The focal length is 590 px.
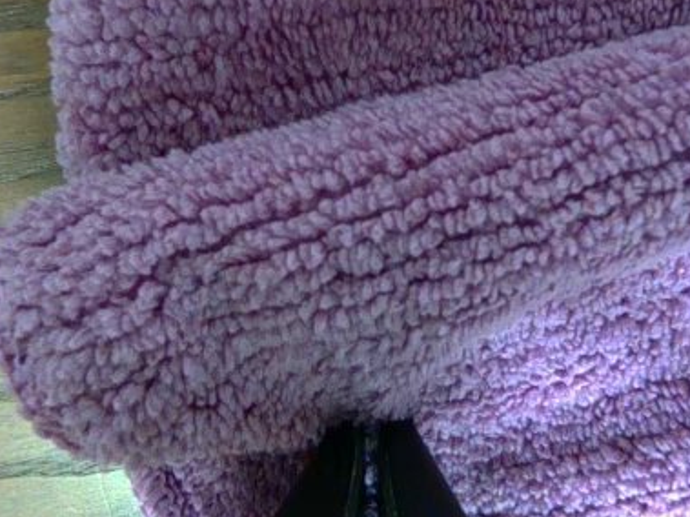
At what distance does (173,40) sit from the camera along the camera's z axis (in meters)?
0.073

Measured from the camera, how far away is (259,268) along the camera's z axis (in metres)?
0.069

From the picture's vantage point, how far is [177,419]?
7.4 centimetres

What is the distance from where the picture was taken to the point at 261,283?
69 millimetres

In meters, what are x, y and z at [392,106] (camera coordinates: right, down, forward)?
(0.006, -0.020, 0.075)

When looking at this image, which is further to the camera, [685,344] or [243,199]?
[685,344]

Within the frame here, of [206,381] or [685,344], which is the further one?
[685,344]

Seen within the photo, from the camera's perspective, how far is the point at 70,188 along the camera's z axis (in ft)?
0.237

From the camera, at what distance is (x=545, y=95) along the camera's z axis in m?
0.072

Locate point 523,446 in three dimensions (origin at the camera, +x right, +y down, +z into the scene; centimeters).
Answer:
(2.9, 3.1, 9.6)

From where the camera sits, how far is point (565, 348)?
90mm

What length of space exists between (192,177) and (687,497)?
9.6cm

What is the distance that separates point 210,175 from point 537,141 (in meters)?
0.039

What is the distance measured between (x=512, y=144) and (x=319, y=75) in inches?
1.05

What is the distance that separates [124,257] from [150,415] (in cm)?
1.9

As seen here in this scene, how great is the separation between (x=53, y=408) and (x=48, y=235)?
0.020 metres

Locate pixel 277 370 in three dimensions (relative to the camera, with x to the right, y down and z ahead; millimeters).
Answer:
(-8, 14, 74)

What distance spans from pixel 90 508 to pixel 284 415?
0.043m

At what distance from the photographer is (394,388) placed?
82mm

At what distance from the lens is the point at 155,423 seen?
0.073 m
